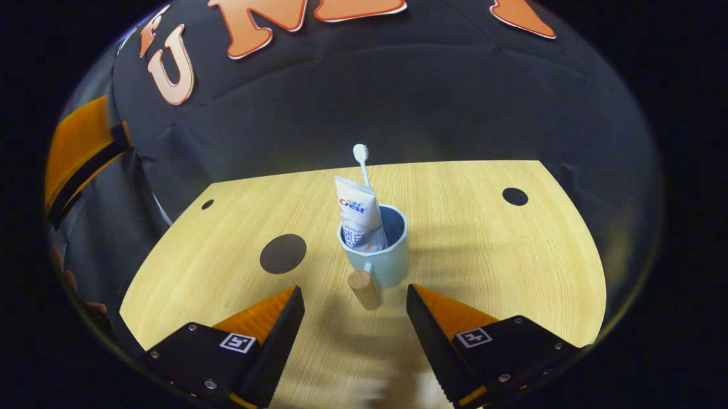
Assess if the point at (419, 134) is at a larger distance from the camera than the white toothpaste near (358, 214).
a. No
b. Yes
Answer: b. Yes
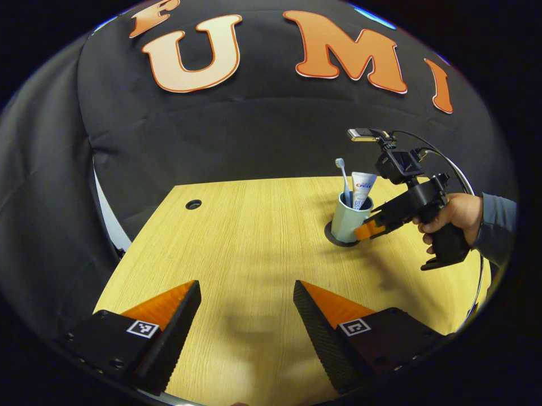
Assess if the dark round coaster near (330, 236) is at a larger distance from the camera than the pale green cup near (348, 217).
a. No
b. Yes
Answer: b. Yes
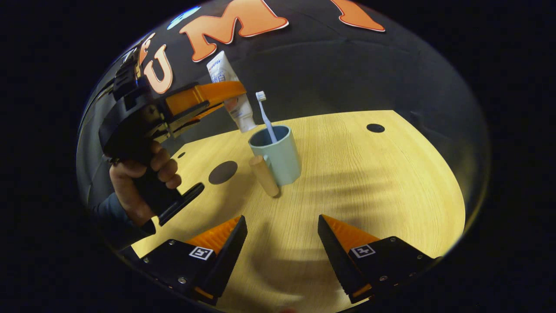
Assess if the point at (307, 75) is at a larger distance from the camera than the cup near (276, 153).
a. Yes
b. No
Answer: a. Yes
